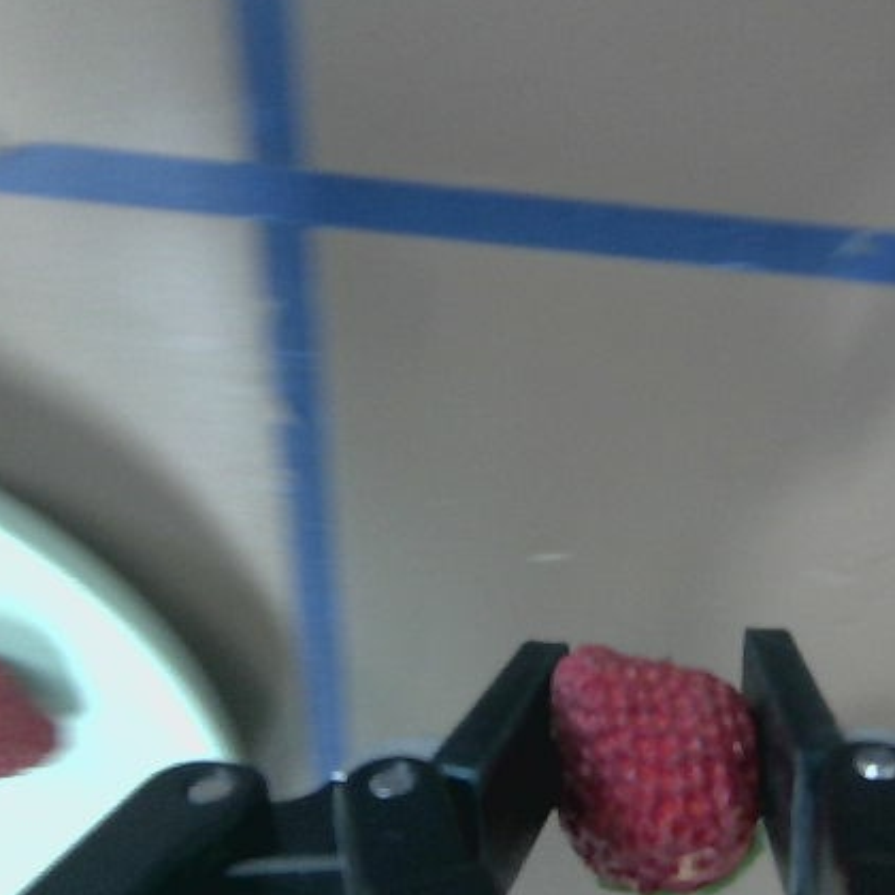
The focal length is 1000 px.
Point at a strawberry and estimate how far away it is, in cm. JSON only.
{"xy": [653, 738], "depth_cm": 12.5}
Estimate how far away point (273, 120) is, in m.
0.165
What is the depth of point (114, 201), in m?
0.172
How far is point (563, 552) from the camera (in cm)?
21.0
